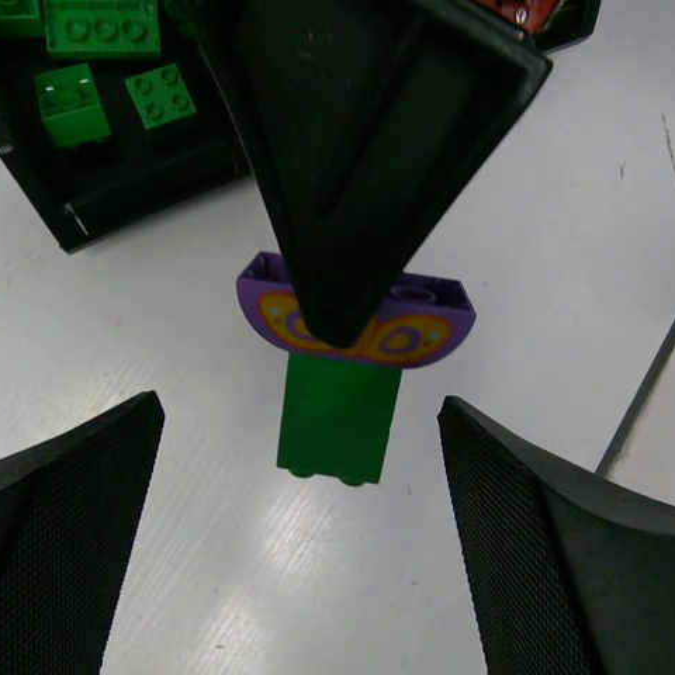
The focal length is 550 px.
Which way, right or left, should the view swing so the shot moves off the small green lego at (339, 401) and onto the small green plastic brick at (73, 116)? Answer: left
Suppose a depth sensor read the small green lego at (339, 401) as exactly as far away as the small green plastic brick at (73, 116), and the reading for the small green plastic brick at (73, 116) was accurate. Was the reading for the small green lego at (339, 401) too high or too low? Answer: too high
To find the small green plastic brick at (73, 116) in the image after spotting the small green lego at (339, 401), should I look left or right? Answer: left
